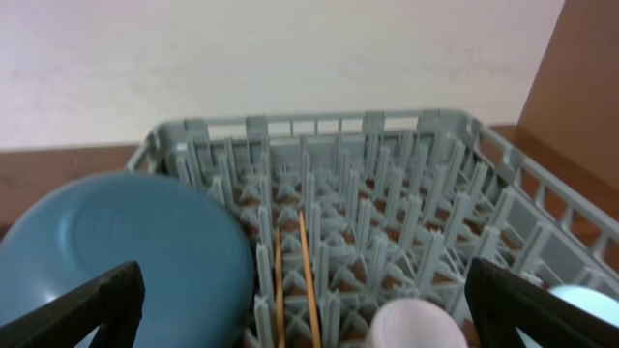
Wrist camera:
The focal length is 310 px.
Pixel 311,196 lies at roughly 15.1 inches from the camera.
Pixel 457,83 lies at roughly 24.8 inches from the camera.
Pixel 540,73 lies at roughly 24.7 inches from the camera.
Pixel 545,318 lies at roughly 2.5 inches from the camera.
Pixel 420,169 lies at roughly 18.6 inches from the camera.
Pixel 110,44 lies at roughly 20.5 inches from the camera.
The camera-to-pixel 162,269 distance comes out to 8.9 inches.
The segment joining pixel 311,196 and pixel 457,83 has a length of 17.3 inches.
